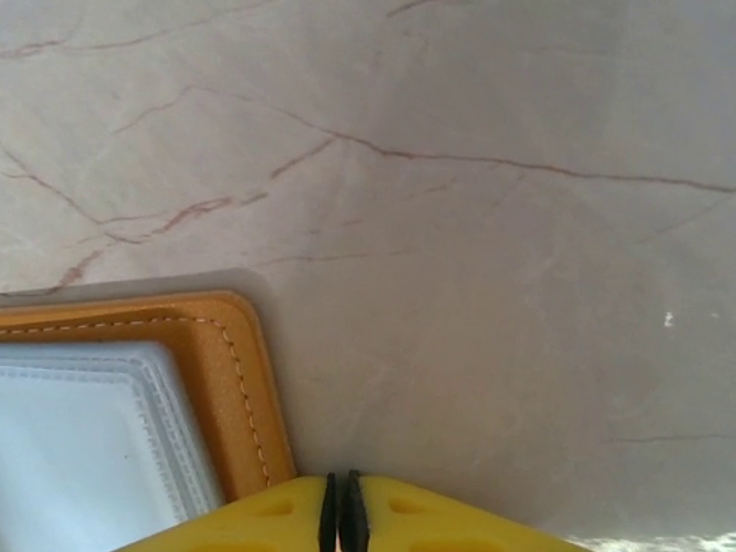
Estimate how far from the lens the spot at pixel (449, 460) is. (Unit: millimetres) about 86 mm
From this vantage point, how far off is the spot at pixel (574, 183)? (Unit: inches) about 2.7 in
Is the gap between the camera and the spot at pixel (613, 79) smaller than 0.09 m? yes
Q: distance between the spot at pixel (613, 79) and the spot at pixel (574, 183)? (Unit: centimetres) about 1.2 cm
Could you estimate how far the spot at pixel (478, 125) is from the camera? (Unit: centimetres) about 6.8 cm
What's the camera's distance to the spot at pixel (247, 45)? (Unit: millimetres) about 69 mm
